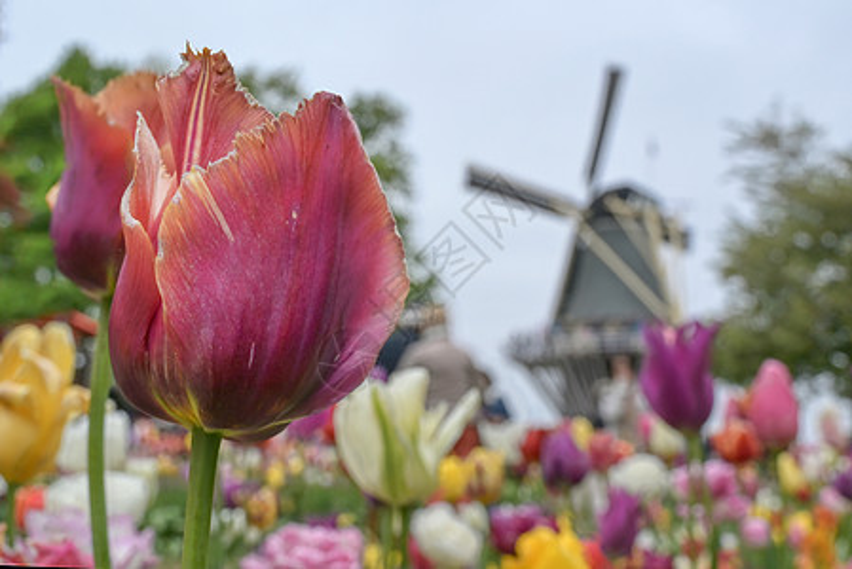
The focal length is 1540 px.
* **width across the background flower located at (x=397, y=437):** 7.2 cm
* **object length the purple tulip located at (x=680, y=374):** 5.6 cm
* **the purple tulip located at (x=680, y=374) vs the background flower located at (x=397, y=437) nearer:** The background flower
